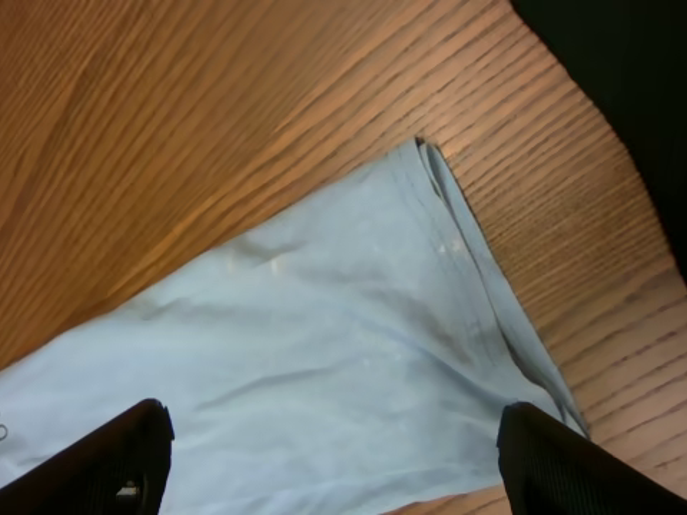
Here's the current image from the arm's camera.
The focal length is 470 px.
Compute the lateral displacement of the black garment at x=683, y=63 from the center of the fingertips.

13.9 cm right

How far is the black garment at x=683, y=63 in front of your fingers, counting only the gripper's forward direction?

Approximately 12.9 cm

